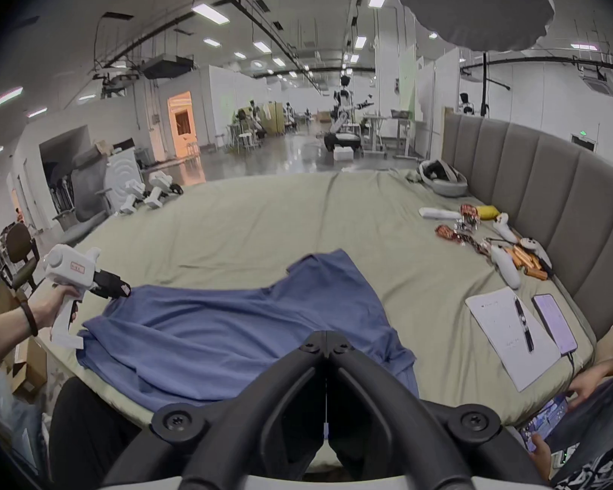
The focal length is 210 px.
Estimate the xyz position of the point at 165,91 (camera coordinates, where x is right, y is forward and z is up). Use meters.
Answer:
(-4.894, 5.044, 5.110)

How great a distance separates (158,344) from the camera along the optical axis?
0.31m

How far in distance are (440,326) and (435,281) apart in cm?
11.3

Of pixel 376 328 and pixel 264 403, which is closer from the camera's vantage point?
pixel 264 403

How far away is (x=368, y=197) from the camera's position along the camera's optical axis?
0.75 meters

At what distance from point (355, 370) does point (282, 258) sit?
43.0 cm

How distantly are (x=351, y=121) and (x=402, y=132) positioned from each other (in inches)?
46.99

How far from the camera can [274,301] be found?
1.280ft

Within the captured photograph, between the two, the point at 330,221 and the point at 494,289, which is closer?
the point at 494,289

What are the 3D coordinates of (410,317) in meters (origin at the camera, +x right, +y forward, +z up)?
(0.176, 0.327, -0.126)

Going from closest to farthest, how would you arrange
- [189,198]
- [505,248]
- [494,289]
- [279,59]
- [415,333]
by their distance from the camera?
[415,333]
[494,289]
[505,248]
[189,198]
[279,59]

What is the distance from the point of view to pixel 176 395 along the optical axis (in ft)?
0.78

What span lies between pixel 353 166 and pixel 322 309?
3.01 meters

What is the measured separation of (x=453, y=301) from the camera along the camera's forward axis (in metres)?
0.34

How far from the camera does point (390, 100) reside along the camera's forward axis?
4.53m

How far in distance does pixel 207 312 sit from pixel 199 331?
0.150 ft

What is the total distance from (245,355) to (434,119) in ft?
12.16

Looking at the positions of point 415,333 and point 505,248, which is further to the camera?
point 505,248

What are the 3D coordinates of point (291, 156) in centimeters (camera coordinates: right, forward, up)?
(-31.6, 401.3, 174.6)

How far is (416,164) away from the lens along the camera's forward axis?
10.143ft

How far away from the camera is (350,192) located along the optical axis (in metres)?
0.80

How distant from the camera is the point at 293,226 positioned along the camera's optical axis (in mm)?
618

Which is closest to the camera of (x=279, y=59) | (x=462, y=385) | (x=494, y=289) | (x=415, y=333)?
(x=462, y=385)
